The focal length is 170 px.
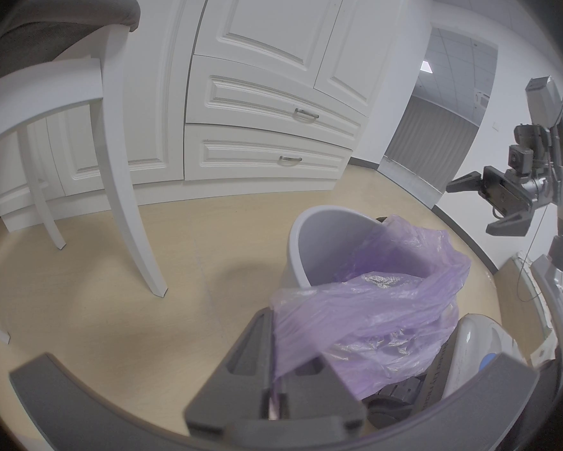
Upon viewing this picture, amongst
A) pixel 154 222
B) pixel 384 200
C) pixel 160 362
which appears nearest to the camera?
pixel 160 362

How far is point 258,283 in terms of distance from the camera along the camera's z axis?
0.379 m

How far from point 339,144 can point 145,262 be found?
0.833 metres

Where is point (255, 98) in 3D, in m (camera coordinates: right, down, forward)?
(-0.072, -0.377, 0.414)

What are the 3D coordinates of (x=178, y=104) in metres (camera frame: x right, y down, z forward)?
(-0.262, -0.314, 0.322)

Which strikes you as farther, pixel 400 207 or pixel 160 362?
pixel 400 207

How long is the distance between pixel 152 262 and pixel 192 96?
0.411 meters

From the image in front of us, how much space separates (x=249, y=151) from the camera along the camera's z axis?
0.531m

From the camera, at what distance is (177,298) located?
28.9 centimetres

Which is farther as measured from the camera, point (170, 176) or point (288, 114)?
point (288, 114)

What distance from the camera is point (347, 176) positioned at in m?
1.328

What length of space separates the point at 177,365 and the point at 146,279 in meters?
0.163

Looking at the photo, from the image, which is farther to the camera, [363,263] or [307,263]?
[307,263]

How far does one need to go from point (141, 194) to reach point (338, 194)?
95.9 centimetres

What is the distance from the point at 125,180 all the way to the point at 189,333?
0.905 ft

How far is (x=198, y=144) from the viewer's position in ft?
1.398

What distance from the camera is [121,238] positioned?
0.333 metres

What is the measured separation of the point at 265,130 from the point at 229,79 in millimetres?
198

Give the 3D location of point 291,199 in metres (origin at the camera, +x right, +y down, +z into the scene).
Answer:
(0.047, -0.118, 0.737)

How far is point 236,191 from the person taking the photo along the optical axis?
627mm

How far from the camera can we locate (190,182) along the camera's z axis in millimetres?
496

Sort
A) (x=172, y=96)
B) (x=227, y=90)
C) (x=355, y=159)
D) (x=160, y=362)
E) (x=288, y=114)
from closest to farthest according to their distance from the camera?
1. (x=160, y=362)
2. (x=172, y=96)
3. (x=227, y=90)
4. (x=288, y=114)
5. (x=355, y=159)

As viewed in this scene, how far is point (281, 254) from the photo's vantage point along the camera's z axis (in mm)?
472
